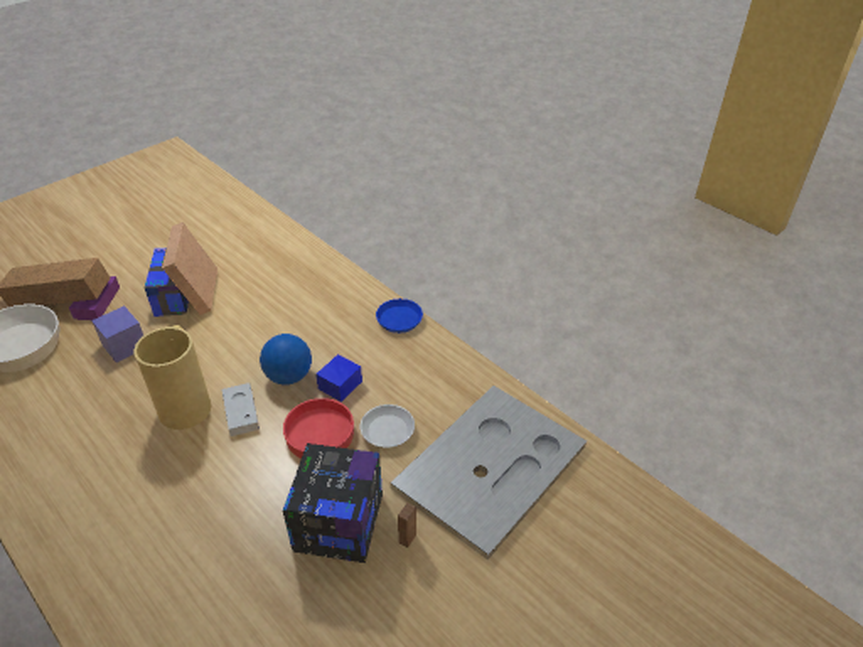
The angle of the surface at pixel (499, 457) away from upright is 90 deg.
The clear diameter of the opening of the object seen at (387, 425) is 6.4 centimetres.
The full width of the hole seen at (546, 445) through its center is 3.2 centimetres.
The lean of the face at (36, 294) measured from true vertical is 1 deg.
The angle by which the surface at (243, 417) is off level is 3 deg.
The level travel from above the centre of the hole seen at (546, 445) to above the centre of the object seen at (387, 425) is 19.5 centimetres.
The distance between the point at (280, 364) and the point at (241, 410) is 7.4 centimetres.
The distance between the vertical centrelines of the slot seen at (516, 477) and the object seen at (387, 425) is 17.1 centimetres.
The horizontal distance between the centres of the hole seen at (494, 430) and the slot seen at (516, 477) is 7.3 centimetres.
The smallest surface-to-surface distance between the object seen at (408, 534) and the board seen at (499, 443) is 2.6 centimetres.
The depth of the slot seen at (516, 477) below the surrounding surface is 0.7 centimetres.
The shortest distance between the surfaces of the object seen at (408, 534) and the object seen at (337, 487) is 3.0 centimetres.
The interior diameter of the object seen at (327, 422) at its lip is 8.1 centimetres.
